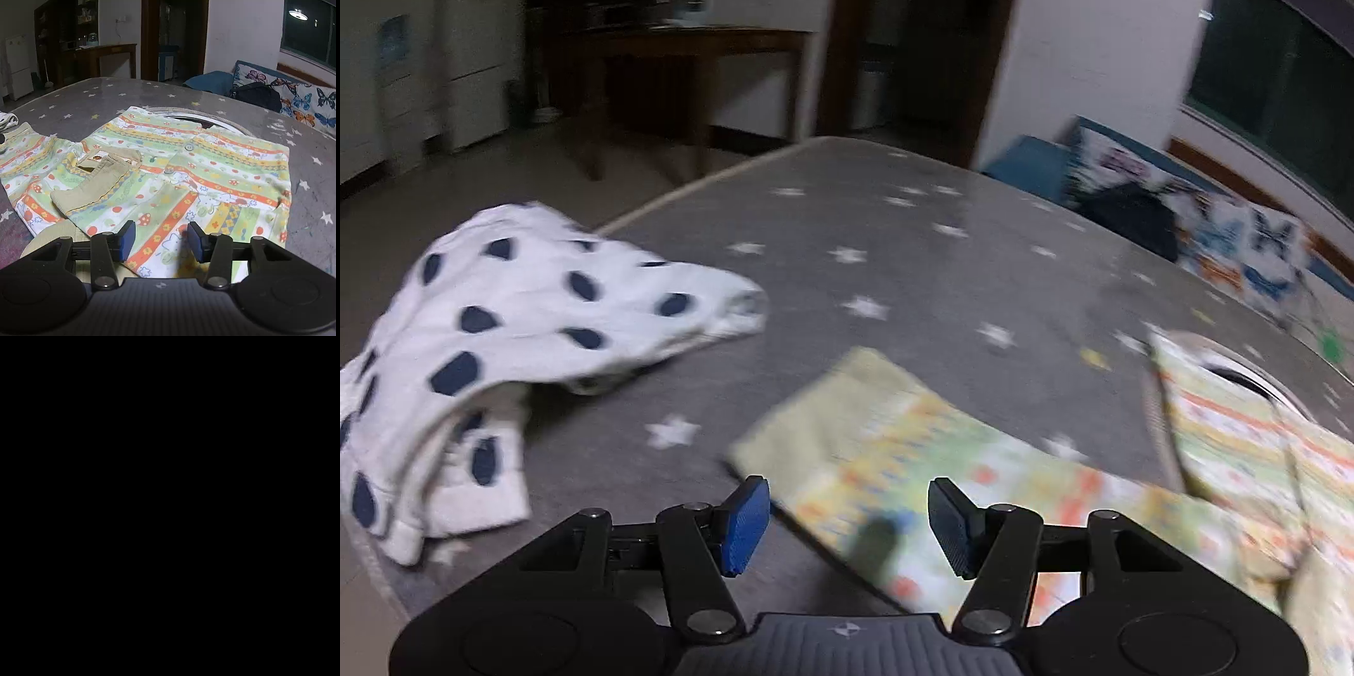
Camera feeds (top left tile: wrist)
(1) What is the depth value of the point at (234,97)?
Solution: About 1439 millimeters
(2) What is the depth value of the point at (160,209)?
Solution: About 178 millimeters
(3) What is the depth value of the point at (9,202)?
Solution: About 188 millimeters
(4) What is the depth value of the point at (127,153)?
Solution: About 281 millimeters
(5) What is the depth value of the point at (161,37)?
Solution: About 3159 millimeters
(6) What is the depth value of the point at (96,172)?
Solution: About 216 millimeters
